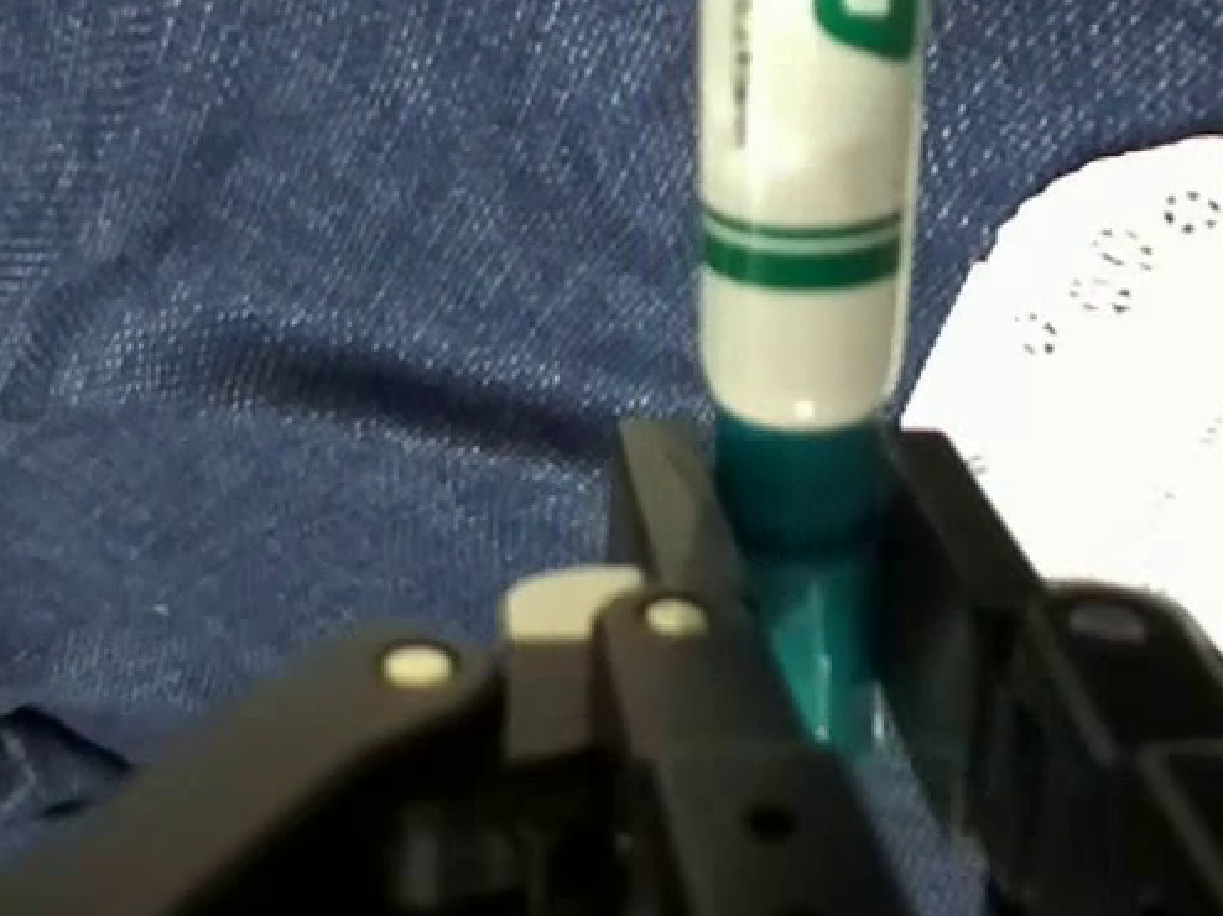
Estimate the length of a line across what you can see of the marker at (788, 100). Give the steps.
Actual size: about 1.8 cm
Edge pixels: (696, 98), (919, 104)
Size in the image = sqrt((919 - 696)^2 + (104 - 98)^2) = 223 px
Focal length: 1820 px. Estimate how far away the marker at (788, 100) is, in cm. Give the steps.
Depth = focal length * actual size / size in the image = 1820 * 1.8 / 223 = 14.7 cm
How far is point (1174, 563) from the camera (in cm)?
42.1
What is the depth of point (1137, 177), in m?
0.337
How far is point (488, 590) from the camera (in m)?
0.543
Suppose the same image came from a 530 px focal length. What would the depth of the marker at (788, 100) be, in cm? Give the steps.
Depth = focal length * actual size / size in the image = 530 * 1.8 / 223 = 4.3 cm
